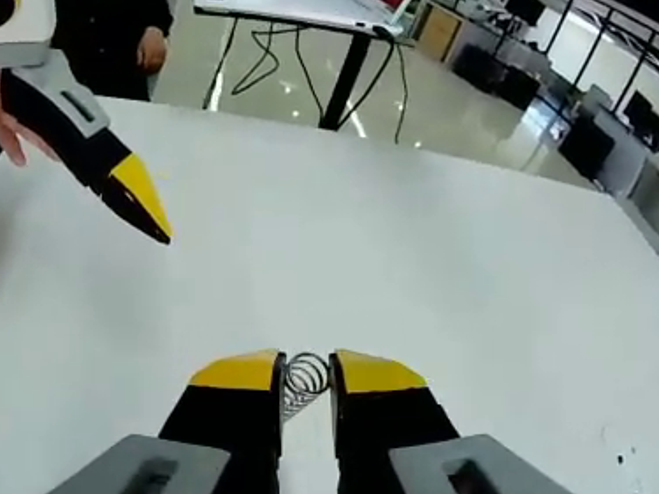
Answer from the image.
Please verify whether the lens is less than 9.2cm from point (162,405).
no
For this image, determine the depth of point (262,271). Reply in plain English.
Estimated at 29.7cm.
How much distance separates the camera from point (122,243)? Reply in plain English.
Approximately 25.8cm.
